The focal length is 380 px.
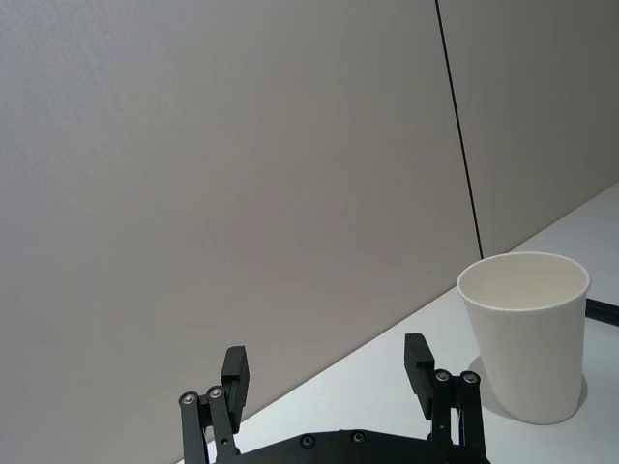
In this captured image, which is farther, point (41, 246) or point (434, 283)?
point (434, 283)

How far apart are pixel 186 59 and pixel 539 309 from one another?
12.57 inches

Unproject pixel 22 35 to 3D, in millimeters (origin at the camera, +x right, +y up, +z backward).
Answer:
(-199, 133, -261)

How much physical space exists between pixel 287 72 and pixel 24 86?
0.207m

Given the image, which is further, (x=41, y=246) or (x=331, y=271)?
(x=331, y=271)

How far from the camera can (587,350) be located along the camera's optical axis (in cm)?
33.9

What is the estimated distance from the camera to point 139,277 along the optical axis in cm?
31.6

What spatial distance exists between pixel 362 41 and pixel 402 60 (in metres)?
0.056

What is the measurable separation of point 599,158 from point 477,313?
53.9 centimetres

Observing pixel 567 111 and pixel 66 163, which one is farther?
pixel 567 111

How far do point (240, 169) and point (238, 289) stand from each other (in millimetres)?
112

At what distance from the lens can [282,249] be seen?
1.235ft

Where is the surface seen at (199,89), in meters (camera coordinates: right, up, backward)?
(-0.094, 0.116, -0.321)

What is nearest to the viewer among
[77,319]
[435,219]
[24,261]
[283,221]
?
[24,261]

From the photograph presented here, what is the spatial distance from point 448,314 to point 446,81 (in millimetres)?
276

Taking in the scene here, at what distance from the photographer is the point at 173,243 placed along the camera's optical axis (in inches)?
12.85

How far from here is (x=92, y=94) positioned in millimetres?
285

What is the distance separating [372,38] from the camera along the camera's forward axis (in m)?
0.395

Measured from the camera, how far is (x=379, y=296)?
0.443 meters

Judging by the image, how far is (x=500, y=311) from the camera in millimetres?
242

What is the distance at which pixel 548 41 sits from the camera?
523 millimetres

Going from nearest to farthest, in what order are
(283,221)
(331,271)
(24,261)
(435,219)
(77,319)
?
(24,261) < (77,319) < (283,221) < (331,271) < (435,219)

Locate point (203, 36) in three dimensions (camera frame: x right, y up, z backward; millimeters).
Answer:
(-90, 160, -317)
